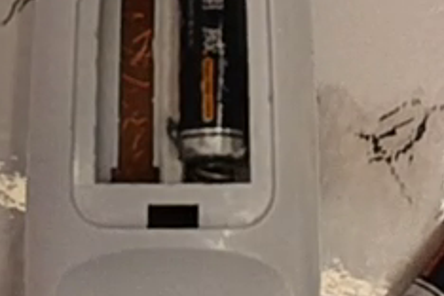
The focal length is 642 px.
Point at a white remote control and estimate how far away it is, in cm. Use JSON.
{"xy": [169, 232], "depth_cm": 8.4}
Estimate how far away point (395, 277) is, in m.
0.10
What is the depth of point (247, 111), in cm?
8.9
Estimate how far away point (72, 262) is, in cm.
8.4
